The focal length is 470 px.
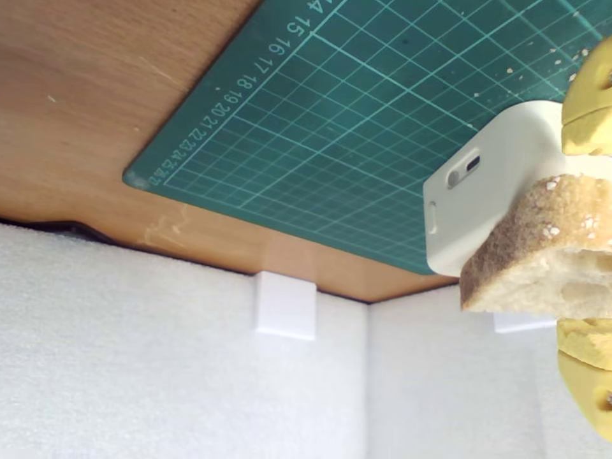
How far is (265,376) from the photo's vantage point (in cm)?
49.3

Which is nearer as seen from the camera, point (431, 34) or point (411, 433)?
point (431, 34)

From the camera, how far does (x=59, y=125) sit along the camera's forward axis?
290 millimetres

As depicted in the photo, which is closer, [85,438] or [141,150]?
[141,150]

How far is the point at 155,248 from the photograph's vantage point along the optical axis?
464 millimetres

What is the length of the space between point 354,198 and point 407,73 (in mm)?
130

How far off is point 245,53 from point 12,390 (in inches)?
12.70

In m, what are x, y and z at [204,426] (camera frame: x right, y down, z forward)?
(-0.095, 0.184, 0.443)

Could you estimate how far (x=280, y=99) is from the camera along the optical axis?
25.3cm

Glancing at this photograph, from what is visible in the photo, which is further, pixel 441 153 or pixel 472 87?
pixel 441 153

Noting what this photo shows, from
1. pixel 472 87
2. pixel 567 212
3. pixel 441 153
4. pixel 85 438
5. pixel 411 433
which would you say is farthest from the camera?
pixel 411 433

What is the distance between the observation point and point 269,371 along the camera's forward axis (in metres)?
0.498

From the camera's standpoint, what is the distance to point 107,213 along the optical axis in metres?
0.398

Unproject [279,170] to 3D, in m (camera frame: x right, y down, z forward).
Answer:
(-0.018, -0.040, 0.318)

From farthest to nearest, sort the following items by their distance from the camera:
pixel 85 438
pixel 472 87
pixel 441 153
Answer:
pixel 85 438, pixel 441 153, pixel 472 87

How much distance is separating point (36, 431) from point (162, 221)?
0.190 m

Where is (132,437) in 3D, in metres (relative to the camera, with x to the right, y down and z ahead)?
(-0.148, 0.178, 0.407)

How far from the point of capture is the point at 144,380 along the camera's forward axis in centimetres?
42.6

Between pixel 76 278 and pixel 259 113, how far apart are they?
26.0 cm

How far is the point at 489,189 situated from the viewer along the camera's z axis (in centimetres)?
25.4

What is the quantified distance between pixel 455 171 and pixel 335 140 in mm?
76

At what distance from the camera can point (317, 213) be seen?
1.228 feet

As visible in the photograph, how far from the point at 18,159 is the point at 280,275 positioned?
0.278m
